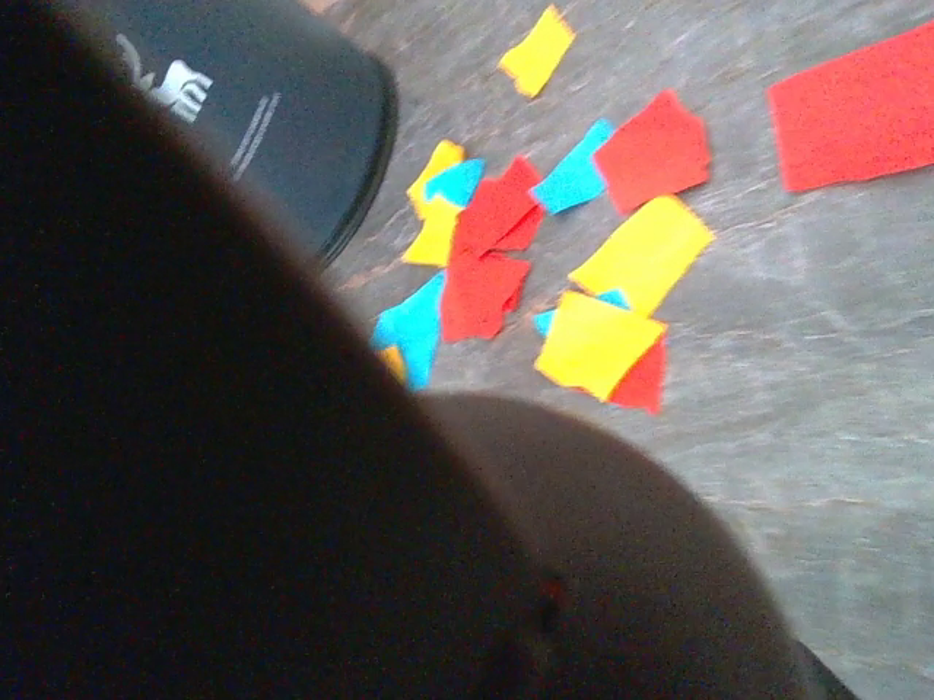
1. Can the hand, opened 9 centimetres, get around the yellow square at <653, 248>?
yes
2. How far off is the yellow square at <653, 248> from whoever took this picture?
About 27.8 centimetres.
